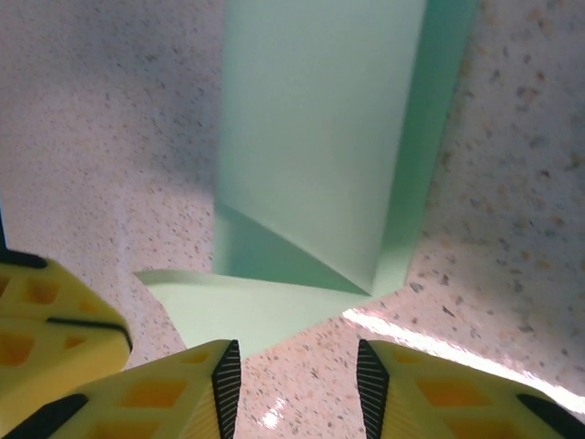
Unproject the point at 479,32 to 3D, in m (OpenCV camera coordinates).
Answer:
(0.050, -0.050, 0.095)

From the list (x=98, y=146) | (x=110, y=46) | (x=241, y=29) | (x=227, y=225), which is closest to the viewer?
(x=241, y=29)

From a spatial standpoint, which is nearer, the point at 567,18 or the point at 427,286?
the point at 567,18

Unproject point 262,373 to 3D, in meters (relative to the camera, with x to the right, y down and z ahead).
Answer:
(-0.015, 0.077, 0.178)

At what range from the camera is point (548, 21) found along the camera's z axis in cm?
8.6

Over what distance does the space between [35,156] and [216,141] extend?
309 millimetres

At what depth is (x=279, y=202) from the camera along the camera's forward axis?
152mm

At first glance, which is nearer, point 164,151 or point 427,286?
point 427,286

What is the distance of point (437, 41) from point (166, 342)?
0.754ft

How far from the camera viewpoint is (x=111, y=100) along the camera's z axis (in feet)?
0.790

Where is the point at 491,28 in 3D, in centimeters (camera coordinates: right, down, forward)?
(5.2, -5.0, 9.3)

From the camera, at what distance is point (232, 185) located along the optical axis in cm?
17.1

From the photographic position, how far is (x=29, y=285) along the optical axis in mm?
113

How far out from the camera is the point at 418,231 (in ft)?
0.375

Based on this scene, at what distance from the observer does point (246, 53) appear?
0.153 m

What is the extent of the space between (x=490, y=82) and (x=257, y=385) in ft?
0.538

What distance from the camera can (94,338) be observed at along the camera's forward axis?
0.107 metres

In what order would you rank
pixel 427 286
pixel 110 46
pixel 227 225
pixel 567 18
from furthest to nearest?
pixel 110 46, pixel 227 225, pixel 427 286, pixel 567 18

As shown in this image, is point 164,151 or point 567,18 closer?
point 567,18

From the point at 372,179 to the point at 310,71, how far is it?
47 millimetres

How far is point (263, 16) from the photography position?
143mm

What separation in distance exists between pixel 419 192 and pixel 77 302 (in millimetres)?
113

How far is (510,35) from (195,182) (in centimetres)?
14.8
